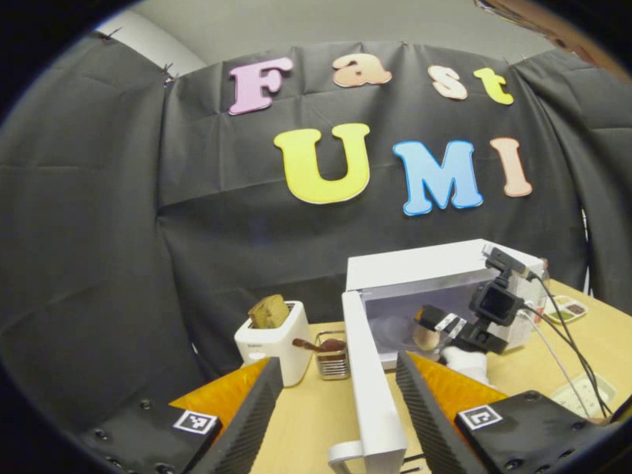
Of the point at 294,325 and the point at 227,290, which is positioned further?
the point at 227,290

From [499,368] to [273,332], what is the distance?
21.38 inches

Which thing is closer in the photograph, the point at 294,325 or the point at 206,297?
the point at 294,325

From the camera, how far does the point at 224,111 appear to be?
0.880 meters

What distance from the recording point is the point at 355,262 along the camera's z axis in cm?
68.1

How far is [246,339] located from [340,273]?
1.513 ft

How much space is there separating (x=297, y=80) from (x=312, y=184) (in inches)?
23.23

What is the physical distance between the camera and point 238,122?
87.7 cm

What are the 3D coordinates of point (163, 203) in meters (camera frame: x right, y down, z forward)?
(-0.600, -0.154, 0.825)

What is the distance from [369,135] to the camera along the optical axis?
875mm

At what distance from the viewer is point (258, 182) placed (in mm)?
861

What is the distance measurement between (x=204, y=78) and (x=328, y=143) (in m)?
0.788

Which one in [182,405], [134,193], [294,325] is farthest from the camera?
[134,193]

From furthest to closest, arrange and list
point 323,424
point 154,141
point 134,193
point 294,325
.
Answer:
point 154,141 → point 134,193 → point 294,325 → point 323,424

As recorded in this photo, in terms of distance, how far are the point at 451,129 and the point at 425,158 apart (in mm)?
230

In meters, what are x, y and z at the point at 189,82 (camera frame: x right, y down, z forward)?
(-0.650, -0.894, 0.882)

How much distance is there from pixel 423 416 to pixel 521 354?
614 millimetres

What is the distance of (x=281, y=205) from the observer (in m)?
0.863

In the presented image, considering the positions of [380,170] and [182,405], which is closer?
[182,405]

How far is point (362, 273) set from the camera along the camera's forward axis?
0.554 meters

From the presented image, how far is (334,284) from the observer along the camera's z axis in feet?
2.828

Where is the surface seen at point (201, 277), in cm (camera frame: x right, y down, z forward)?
(-43.2, 16.8, 84.2)

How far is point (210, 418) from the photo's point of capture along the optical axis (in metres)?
0.062
